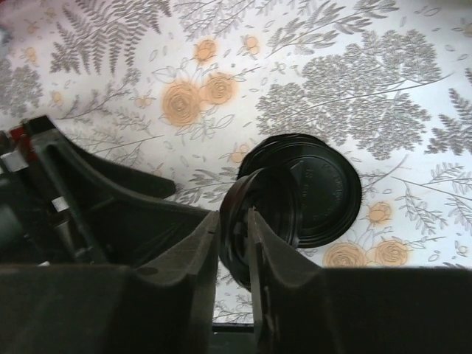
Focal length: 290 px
**How far are the gripper fingertips from the lid at pixel 328,182 (cm)? Return JSON.**
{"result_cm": 10.6}

